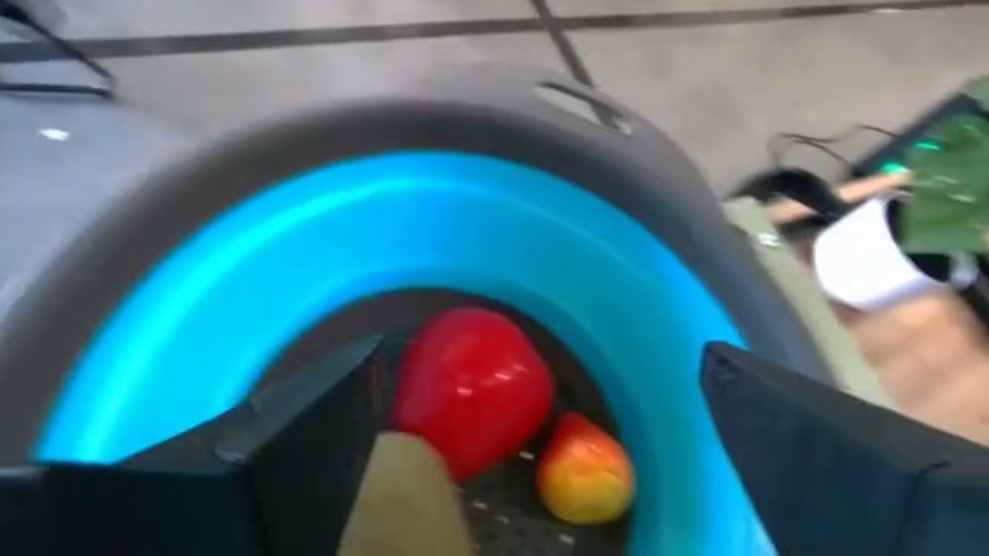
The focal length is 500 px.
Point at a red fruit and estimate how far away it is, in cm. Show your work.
Position in the image: (475, 380)
Opposite edges: (413, 341), (529, 438)
Apparent span = √((529 - 413)² + (438 - 341)²) = 151 px
Physical span ≈ 5.3 cm
Distance = focal length × physical span / apparent span = 500 × 5.3 / 151 = 17.5 cm
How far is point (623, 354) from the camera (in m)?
0.182
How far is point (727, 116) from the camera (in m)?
2.078
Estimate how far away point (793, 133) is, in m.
2.159
